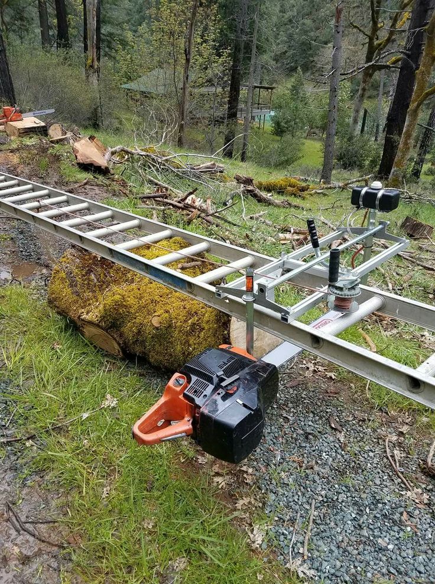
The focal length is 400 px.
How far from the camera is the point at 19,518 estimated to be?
240 cm

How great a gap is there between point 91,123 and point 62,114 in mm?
1928

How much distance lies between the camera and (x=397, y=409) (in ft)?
10.6

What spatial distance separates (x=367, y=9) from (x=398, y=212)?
60.1 feet

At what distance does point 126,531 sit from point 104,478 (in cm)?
43

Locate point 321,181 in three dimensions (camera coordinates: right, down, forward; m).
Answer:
(3.51, -3.71, 13.37)

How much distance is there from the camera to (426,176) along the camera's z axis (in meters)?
23.2

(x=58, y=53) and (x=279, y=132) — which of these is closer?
(x=58, y=53)

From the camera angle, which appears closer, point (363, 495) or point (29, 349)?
point (363, 495)

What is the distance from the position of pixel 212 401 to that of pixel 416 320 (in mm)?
1421

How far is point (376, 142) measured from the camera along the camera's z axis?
2256cm

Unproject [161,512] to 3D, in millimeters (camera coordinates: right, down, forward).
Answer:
(-339, 1334, 2410)

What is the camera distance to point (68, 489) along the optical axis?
258cm

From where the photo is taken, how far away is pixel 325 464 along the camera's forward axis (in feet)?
8.82

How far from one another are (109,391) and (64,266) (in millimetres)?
1442

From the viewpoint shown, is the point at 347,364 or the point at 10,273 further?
the point at 10,273

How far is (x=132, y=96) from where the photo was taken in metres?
21.8

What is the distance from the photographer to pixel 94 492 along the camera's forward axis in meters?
2.54

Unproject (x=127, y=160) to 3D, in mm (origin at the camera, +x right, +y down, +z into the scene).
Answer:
(-2095, -3057, 9242)

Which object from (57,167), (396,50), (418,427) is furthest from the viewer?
(396,50)

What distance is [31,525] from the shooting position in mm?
2373

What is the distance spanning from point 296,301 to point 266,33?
2327 centimetres

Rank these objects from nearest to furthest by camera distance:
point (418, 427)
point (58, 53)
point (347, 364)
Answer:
point (347, 364), point (418, 427), point (58, 53)
